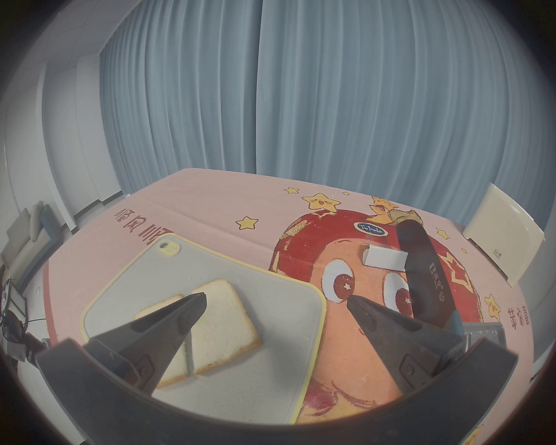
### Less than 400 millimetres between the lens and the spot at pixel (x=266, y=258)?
Yes.

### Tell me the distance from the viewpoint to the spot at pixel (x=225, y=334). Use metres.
Approximately 0.104 metres.

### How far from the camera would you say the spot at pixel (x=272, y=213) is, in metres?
Approximately 0.272 metres.

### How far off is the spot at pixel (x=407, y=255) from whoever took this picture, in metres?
Approximately 0.161 metres.

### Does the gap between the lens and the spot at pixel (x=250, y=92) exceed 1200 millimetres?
No.

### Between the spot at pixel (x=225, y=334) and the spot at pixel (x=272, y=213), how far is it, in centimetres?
Approximately 20.3 centimetres.

